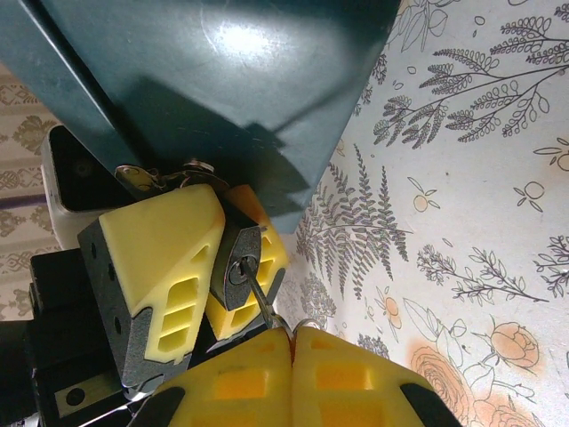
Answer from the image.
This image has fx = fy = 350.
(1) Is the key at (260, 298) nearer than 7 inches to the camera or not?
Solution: Yes
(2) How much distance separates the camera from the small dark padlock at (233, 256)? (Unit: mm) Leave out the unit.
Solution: 104
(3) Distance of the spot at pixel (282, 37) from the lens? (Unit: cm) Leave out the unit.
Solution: 6.5
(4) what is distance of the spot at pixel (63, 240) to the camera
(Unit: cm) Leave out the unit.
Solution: 16.7
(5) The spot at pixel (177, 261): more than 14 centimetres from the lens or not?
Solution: No
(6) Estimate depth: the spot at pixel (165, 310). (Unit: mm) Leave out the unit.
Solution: 101
